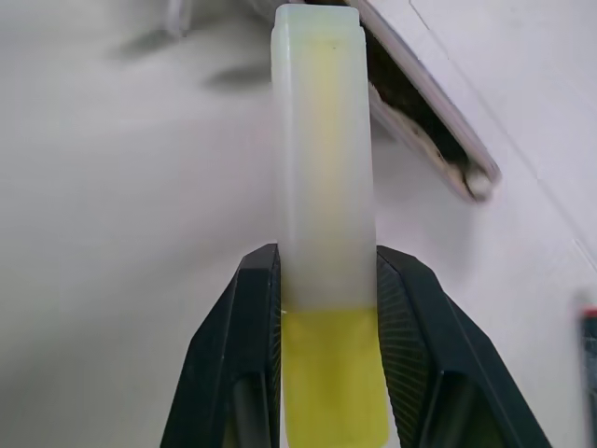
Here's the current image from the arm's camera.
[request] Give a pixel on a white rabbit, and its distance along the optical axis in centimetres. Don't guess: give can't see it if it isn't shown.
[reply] can't see it
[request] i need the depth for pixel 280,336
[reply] 7.7 cm
